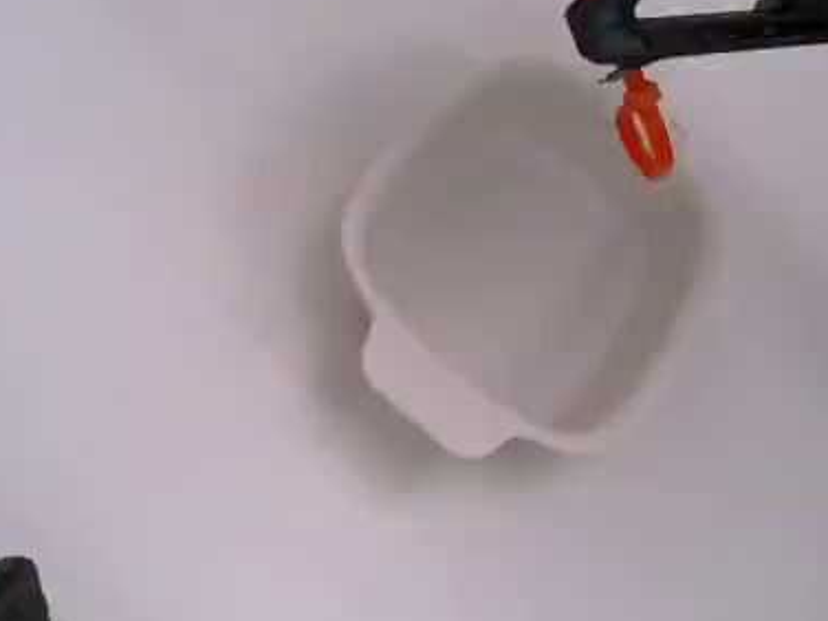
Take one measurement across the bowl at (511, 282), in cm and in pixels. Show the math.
True size ≈ 14.5 cm
Opposite edges: (397, 144), (638, 403)
Apparent size = sqrt((638 - 397)^2 + (403 - 144)^2) = 354 px
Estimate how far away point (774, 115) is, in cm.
57.5
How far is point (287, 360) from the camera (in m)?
0.33
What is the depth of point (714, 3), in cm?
61.7
